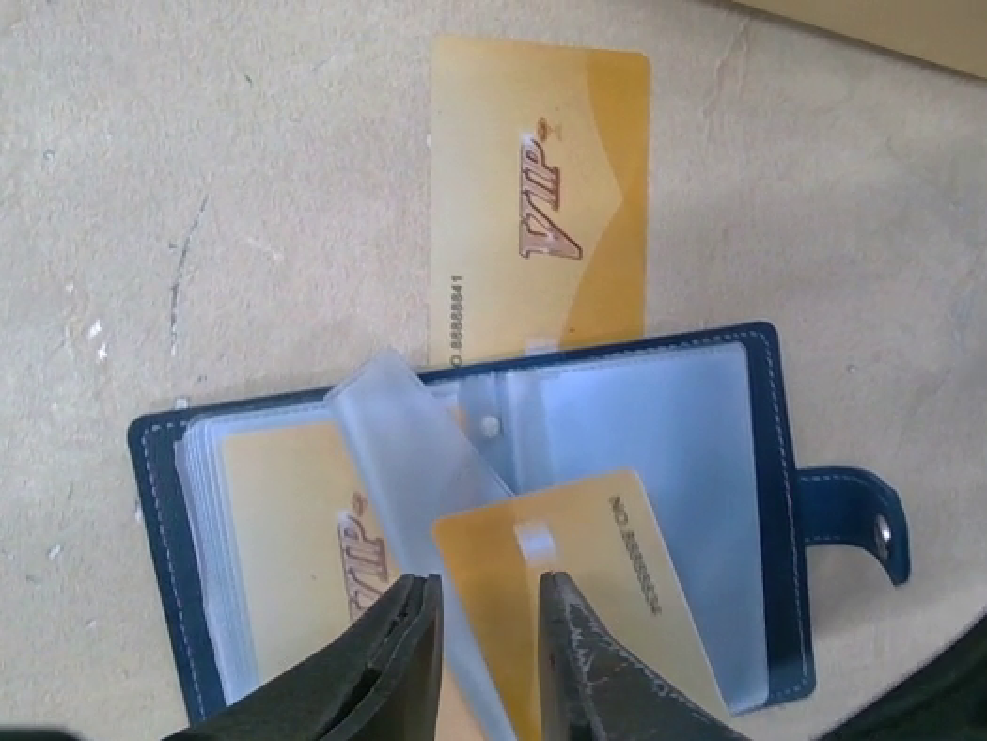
Query: Give the lateral move that would center the gripper on the card holder near (779, 503). I need it in inches.
Result: 2.9 inches right
Query: How much farther forward along the tool axis is the card holder near (779, 503) than the fingertips? I need it in inches.
Result: 2.1 inches
